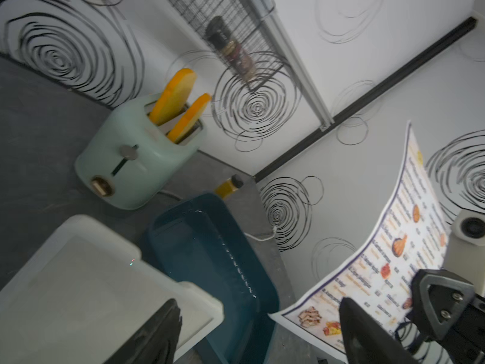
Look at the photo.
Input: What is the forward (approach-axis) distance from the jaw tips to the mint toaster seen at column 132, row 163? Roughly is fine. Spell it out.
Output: Nine inches.
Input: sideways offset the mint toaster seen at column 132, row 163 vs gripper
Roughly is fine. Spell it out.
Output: Left by eight inches.
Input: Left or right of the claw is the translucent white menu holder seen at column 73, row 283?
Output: Left.
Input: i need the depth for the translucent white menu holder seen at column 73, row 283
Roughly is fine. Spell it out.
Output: Seven inches.
